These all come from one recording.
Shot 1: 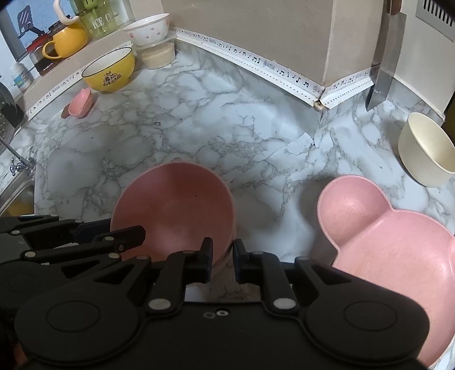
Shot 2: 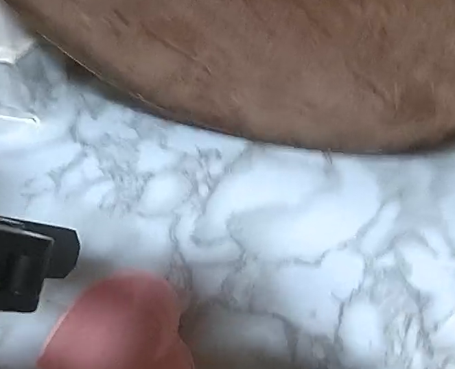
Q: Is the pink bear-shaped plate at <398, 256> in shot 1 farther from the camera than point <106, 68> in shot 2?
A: No.
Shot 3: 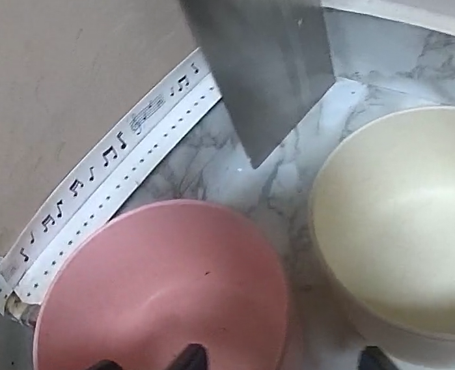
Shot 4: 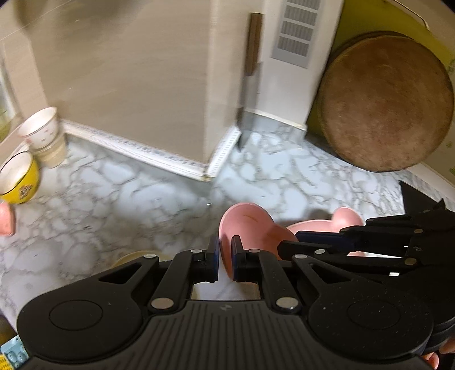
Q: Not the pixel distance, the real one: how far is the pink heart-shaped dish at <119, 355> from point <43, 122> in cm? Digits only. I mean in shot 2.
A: 22
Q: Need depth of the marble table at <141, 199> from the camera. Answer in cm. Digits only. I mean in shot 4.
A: 38
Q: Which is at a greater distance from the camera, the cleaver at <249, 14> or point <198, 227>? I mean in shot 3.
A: cleaver at <249, 14>
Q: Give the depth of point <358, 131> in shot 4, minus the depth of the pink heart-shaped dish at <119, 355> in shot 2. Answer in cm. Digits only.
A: 22
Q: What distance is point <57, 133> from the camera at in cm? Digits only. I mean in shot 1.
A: 37
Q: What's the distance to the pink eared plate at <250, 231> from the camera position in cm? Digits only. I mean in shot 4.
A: 18
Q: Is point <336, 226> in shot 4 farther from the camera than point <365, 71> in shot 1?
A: Yes.
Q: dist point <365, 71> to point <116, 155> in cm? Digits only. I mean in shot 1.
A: 41
